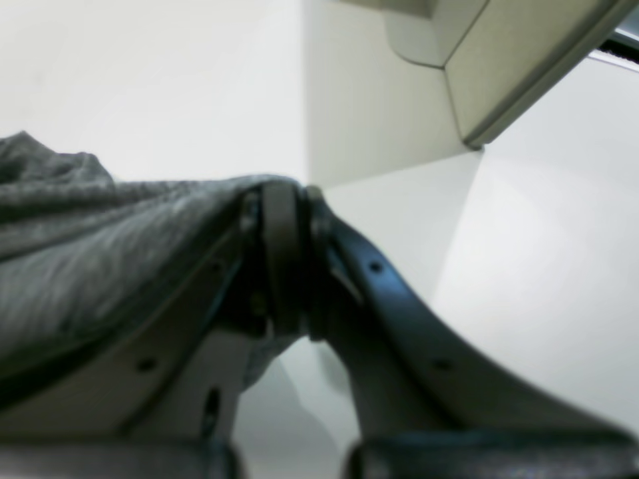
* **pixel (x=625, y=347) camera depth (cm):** 30.6
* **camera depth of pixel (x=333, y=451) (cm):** 21.0
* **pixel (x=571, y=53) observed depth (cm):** 26.8
